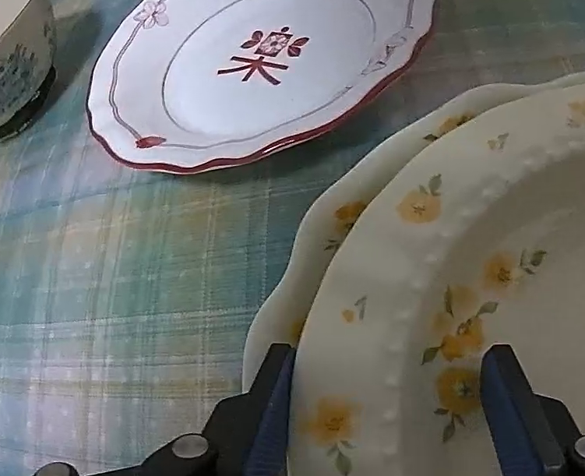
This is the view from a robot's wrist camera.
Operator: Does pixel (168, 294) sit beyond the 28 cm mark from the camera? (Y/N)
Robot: N.
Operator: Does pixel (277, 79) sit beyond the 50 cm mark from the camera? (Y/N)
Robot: N.
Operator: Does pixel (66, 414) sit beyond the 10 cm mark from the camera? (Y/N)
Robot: Y.
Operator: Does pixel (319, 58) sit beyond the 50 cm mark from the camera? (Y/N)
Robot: N.
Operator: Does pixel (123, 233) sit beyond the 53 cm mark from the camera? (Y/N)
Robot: N.
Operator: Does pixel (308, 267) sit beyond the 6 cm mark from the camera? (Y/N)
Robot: Y.
